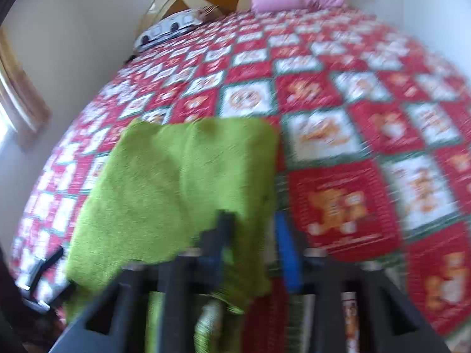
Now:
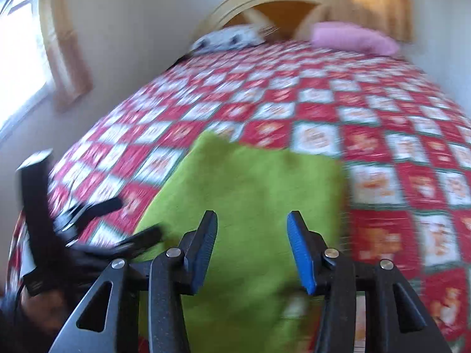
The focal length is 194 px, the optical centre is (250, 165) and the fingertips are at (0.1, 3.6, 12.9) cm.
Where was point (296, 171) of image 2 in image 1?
[212, 139]
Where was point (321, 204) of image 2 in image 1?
[238, 174]
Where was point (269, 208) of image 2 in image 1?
[181, 190]
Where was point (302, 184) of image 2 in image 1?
[218, 154]
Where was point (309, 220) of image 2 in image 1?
[225, 197]
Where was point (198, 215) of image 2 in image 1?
[113, 215]
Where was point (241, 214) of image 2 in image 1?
[148, 205]
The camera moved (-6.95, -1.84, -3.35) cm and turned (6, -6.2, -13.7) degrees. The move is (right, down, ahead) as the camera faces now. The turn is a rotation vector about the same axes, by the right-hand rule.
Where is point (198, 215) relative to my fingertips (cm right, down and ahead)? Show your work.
Same point in image 1: (113, 215)
Lens distortion: too large to triangulate
Depth ≈ 19.4 cm
Right of the camera ≈ -5.5 cm
Down from the camera ≈ 5.3 cm
Offset = (right, down, depth) - fingertips = (-5.5, 5.3, 19.4) - (0.1, 3.6, 12.9) = (-5.6, 1.7, 6.5) cm
Between the fingers? no
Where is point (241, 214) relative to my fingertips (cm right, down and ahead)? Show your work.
Same point in image 1: (148, 205)
Lens distortion: too large to triangulate
Depth ≈ 19.3 cm
Right of the camera = (x - centre x) · depth / focal length = (241 - 250) · 19.3 / 194 = -0.9 cm
Down from the camera = (y - centre y) · depth / focal length = (214 - 165) · 19.3 / 194 = 4.9 cm
Offset = (right, down, depth) - fingertips = (-0.9, 4.9, 19.3) - (0.1, 3.6, 12.9) = (-1.0, 1.3, 6.4) cm
Between the fingers? no
